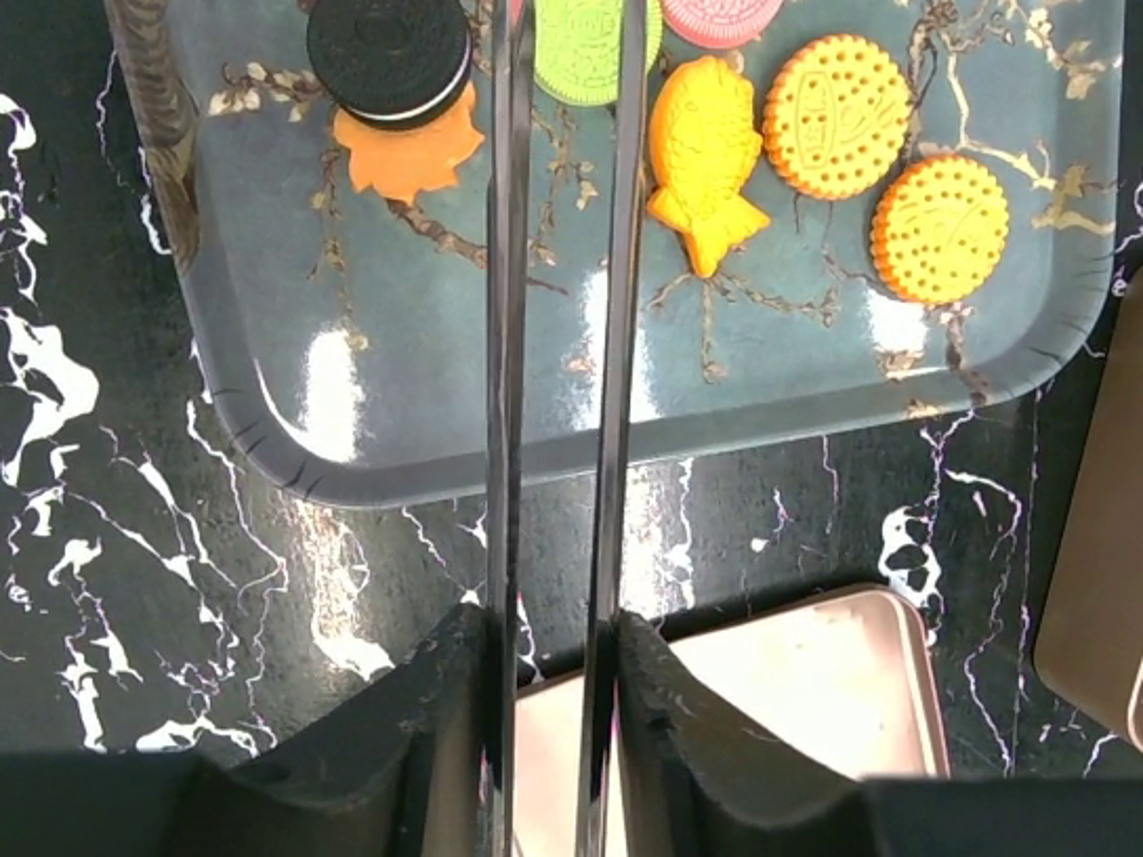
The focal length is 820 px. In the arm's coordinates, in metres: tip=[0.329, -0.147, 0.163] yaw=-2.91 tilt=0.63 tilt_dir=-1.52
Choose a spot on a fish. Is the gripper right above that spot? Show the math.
Fish: pixel (704, 145)
Where the gripper would land: (509, 470)
Gap right in the image ≈ 0.059 m
Gap up in the image ≈ 0.103 m
Image right, in the arm's axes = (cos(yaw), sin(yaw)) = (cos(-2.91), sin(-2.91)) = (-0.973, -0.230)
Image up, in the arm's axes = (-sin(yaw), cos(yaw)) = (0.230, -0.973)
Move = gap right × image right + gap up × image up = 0.059 × (-0.973, -0.230) + 0.103 × (0.230, -0.973) = (-0.034, -0.114) m
Target = tip + move = (0.329, -0.147) + (-0.034, -0.114) = (0.295, -0.261) m
Distance to move = √((-0.034)² + (-0.114)²) = 0.119 m
Lined up (within 0.02 m)? 0.119 ≥ 0.02, so no
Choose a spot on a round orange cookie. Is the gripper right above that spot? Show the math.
Round orange cookie: pixel (837, 110)
Where the gripper would land: (509, 470)
Gap right in the image ≈ 0.103 m
Gap up in the image ≈ 0.116 m
Image right, in the arm's axes = (cos(yaw), sin(yaw)) = (cos(-2.91), sin(-2.91)) = (-0.973, -0.230)
Image up, in the arm's axes = (-sin(yaw), cos(yaw)) = (0.230, -0.973)
Move = gap right × image right + gap up × image up = 0.103 × (-0.973, -0.230) + 0.116 × (0.230, -0.973) = (-0.074, -0.137) m
Target = tip + move = (0.329, -0.147) + (-0.074, -0.137) = (0.255, -0.284) m
Distance to move = √((-0.074)² + (-0.137)²) = 0.156 m
Lined up (within 0.02 m)? 0.156 ≥ 0.02, so no
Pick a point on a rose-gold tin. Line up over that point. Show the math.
Rose-gold tin: pixel (1131, 610)
Where the gripper would land: (509, 470)
Gap right in the image ≈ 0.221 m
Gap up in the image ≈ -0.048 m
Image right, in the arm's axes = (cos(yaw), sin(yaw)) = (cos(-2.91), sin(-2.91)) = (-0.973, -0.230)
Image up, in the arm's axes = (-sin(yaw), cos(yaw)) = (0.230, -0.973)
Move = gap right × image right + gap up × image up = 0.221 × (-0.973, -0.230) + (-0.048) × (0.230, -0.973) = (-0.226, -0.004) m
Target = tip + move = (0.329, -0.147) + (-0.226, -0.004) = (0.103, -0.151) m
Distance to move = √((-0.226)² + (-0.004)²) = 0.226 m
Lined up already (within 0.02 m)? 0.226 ≥ 0.02, so no
